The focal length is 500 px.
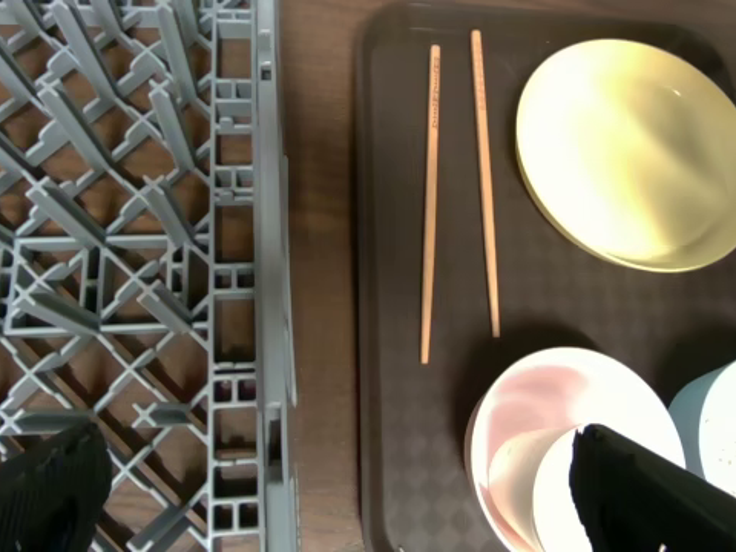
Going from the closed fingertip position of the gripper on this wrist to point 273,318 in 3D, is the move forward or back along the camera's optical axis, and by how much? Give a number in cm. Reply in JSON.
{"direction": "forward", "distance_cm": 11.7}

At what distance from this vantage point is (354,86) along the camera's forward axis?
1.209ft

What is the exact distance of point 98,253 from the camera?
0.951ft

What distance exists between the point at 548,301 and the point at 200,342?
8.92 inches

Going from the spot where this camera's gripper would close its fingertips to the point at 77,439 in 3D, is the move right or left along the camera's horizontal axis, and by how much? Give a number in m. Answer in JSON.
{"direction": "left", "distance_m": 0.046}

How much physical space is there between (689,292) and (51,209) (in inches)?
15.82

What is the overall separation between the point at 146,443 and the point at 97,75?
0.741 ft

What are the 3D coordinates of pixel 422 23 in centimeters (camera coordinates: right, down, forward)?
(4.1, -19.5, 38.6)

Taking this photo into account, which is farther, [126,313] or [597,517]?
[126,313]

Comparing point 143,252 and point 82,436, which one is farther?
point 143,252

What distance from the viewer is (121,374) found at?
0.888 ft

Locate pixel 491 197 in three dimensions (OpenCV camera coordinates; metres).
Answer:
(0.086, -0.055, 0.356)

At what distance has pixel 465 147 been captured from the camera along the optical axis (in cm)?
36.4

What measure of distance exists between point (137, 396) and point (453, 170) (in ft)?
0.832

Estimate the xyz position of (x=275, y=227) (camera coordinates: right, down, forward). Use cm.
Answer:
(-4.2, -2.2, 22.3)

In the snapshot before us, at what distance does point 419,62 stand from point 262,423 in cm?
29.5

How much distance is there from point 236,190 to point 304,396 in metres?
0.137

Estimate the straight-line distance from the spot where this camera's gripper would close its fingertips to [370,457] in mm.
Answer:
215

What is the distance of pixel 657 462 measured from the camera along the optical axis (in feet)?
0.252

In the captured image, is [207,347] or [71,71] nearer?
[207,347]

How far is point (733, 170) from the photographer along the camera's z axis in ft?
1.257

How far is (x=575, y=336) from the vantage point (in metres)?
0.337

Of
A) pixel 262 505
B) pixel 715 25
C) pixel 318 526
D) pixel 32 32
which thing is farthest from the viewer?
pixel 715 25

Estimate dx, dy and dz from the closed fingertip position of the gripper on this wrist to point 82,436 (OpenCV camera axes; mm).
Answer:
(-46, -4, -6)

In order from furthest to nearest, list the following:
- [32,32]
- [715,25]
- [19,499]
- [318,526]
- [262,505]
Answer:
[715,25] > [32,32] > [318,526] > [262,505] > [19,499]

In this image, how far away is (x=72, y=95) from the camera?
32.4cm

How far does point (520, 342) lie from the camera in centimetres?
33.0
